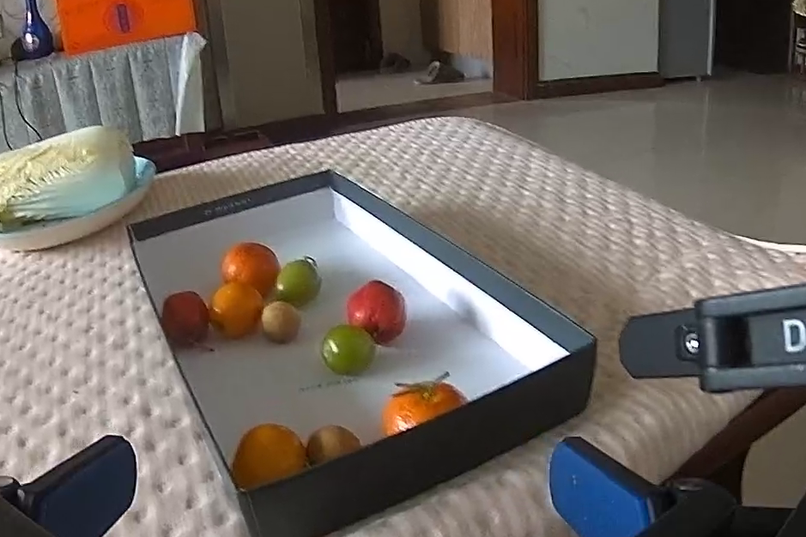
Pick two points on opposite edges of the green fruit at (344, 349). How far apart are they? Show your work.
Physical size ≈ 2.9 cm
Opposite edges: (321, 342), (373, 359)
Size in pixels = √((373 - 321)² + (359 - 342)²) = 55 px
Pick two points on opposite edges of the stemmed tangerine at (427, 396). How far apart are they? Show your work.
Physical size ≈ 3.4 cm
Opposite edges: (382, 416), (453, 386)
Size in pixels = √((453 - 382)² + (416 - 386)²) = 77 px
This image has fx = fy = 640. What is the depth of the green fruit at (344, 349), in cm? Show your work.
Distance from the camera = focal length × physical size / size in pixels = 640 × 2.9 / 55 = 33.7 cm
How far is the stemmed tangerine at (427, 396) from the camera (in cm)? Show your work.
Distance from the camera = focal length × physical size / size in pixels = 640 × 3.4 / 77 = 28.3 cm
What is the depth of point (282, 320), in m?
0.368
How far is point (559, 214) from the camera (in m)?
0.506
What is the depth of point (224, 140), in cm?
220.6
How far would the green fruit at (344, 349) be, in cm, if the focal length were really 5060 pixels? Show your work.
Distance from the camera = focal length × physical size / size in pixels = 5060 × 2.9 / 55 = 266.8 cm
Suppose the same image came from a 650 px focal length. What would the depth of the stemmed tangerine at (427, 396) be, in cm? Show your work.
Distance from the camera = focal length × physical size / size in pixels = 650 × 3.4 / 77 = 28.7 cm
